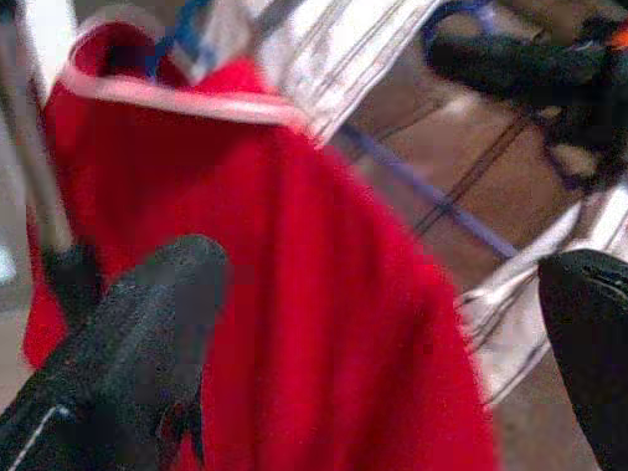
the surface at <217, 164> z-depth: 10.9 inches
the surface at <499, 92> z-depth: 9.7 inches
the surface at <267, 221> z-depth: 10.6 inches
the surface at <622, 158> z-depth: 8.5 inches
